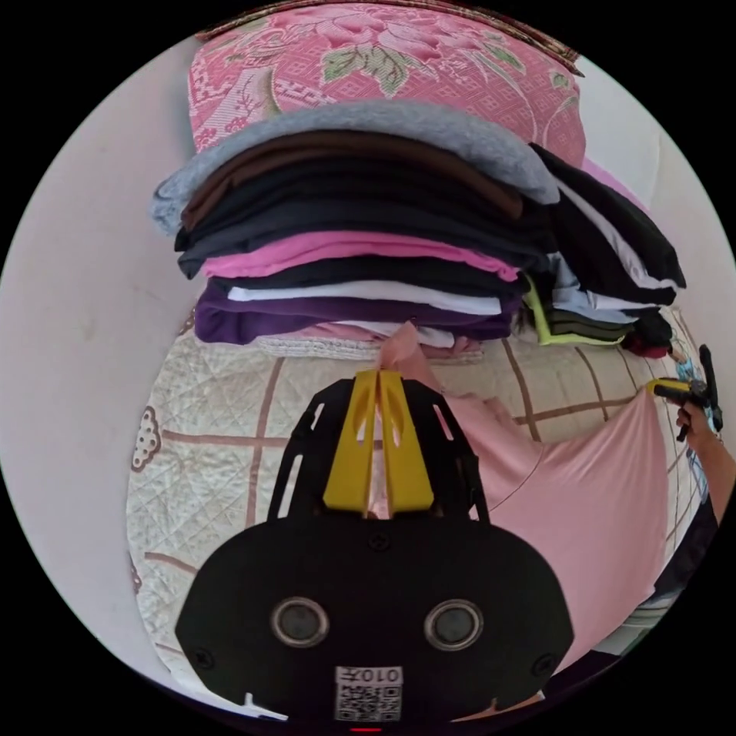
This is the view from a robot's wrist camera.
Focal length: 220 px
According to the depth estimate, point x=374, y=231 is 13.7 cm from the camera.
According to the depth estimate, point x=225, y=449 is 25.9 cm from the camera.
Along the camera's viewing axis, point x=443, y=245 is 15.4 cm out.
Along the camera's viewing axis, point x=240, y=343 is 22.8 cm out.
